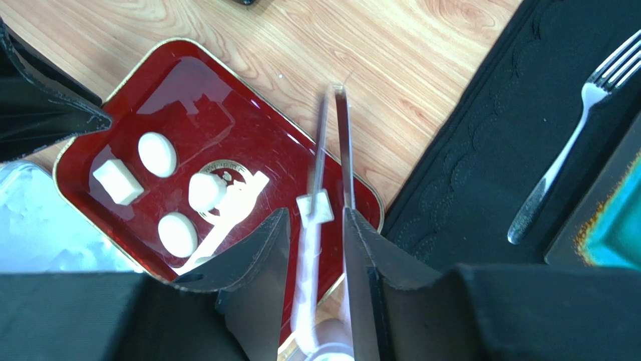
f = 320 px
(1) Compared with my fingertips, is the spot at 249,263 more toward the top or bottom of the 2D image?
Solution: bottom
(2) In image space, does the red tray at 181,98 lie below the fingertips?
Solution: no
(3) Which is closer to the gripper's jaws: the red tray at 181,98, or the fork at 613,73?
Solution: red tray
